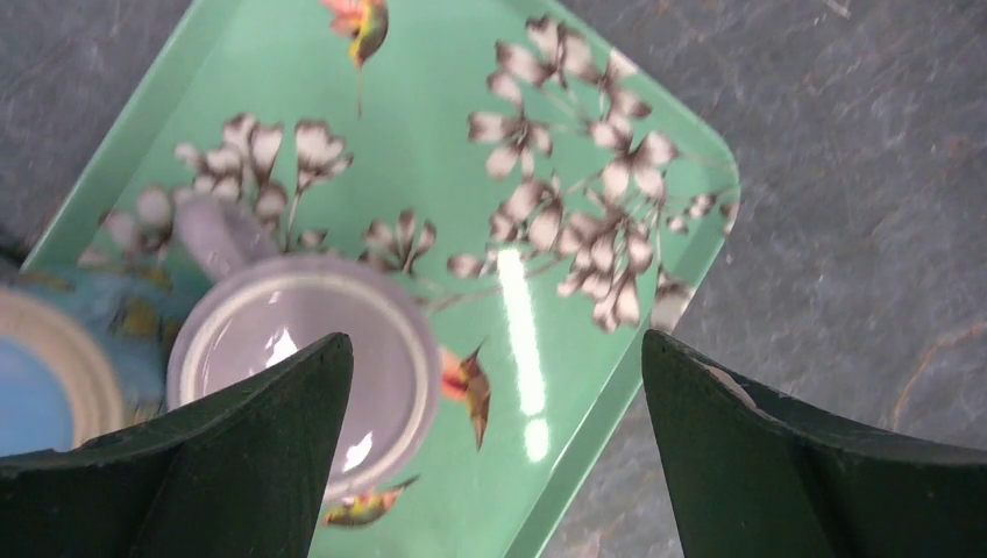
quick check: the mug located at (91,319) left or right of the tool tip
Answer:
left
